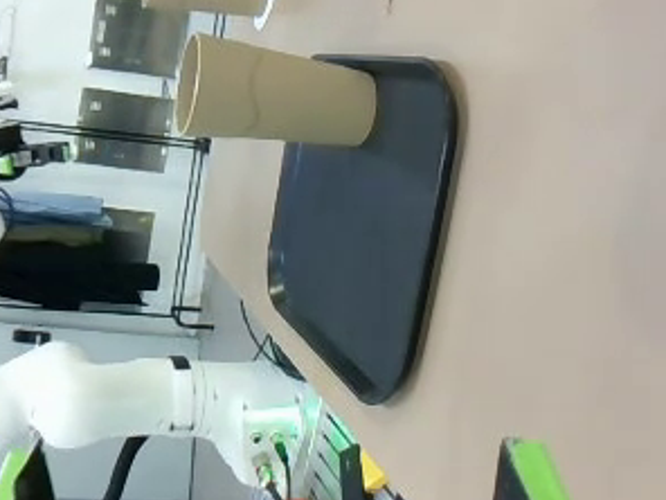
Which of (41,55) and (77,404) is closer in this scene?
(77,404)

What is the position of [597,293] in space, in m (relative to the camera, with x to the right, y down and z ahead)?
(0.138, 0.023, 0.411)

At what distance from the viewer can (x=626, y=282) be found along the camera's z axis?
1.275ft

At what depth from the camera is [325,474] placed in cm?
107.1

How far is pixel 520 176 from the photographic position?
1.585ft

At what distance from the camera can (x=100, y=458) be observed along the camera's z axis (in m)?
4.463

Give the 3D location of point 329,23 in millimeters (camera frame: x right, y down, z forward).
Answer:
(-1, -228, 802)

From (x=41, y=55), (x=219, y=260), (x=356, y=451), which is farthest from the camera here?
(x=41, y=55)

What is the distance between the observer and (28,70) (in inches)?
157.85

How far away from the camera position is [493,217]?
50.5 centimetres

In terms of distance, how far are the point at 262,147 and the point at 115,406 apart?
384mm

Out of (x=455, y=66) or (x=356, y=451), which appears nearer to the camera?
(x=455, y=66)

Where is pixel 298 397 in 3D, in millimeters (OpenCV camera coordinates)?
(-47, 204, 1118)

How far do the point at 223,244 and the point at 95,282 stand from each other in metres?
3.417

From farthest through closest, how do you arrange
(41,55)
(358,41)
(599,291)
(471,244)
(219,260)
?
(41,55)
(219,260)
(358,41)
(471,244)
(599,291)

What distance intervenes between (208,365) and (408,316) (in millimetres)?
607

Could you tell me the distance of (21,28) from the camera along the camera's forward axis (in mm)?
3953

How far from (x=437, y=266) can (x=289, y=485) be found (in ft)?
1.984

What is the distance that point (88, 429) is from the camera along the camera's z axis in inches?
39.75

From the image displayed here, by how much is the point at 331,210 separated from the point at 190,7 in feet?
1.351

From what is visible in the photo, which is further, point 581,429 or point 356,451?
point 356,451

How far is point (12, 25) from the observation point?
3.934 meters

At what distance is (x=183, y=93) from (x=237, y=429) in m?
0.575
